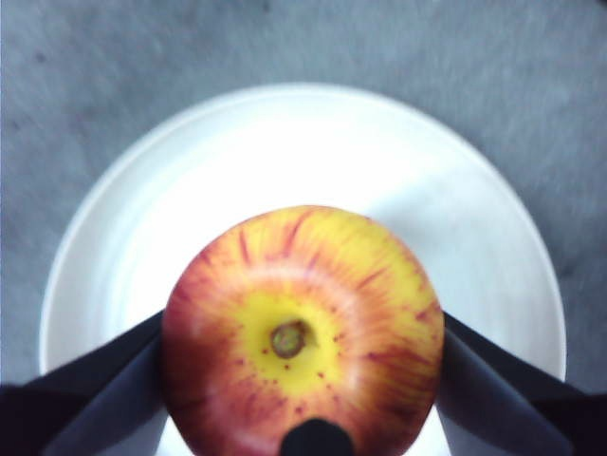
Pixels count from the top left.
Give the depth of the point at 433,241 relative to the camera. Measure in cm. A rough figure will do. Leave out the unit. 19
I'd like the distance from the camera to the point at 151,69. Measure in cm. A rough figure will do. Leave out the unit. 22
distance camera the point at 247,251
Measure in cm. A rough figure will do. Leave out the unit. 10
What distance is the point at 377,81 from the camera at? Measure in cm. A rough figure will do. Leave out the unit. 21
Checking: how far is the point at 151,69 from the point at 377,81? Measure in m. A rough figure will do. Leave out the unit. 0.11
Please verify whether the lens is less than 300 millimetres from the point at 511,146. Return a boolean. True
